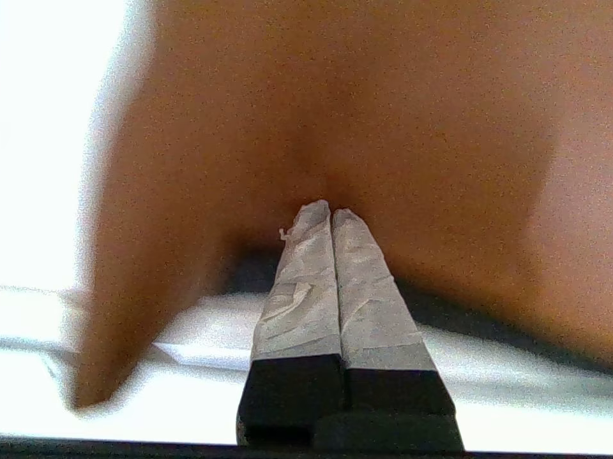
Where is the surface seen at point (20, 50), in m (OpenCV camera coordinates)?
(-0.110, -0.069, 0.154)

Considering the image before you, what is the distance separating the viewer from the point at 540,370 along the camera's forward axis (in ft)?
0.686

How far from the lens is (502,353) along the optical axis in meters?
0.206

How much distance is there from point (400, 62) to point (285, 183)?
0.195 feet

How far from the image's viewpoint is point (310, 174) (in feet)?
0.523

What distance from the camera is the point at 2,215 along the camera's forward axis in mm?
170

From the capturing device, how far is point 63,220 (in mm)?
177

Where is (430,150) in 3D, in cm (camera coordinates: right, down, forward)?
(4.7, -3.1, 16.1)

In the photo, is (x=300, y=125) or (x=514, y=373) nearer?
(x=300, y=125)

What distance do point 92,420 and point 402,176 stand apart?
0.179 metres

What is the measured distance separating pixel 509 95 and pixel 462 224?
51 millimetres

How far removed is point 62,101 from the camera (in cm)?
16.2

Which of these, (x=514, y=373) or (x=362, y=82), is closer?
(x=362, y=82)

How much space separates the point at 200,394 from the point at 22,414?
8.3 centimetres

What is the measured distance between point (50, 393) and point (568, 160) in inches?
9.67

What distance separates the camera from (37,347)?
0.185m

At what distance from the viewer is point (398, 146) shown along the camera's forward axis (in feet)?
0.525

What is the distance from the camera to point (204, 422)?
193mm

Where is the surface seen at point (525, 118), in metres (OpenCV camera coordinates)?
(0.083, -0.042, 0.160)

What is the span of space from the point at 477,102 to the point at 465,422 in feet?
0.490
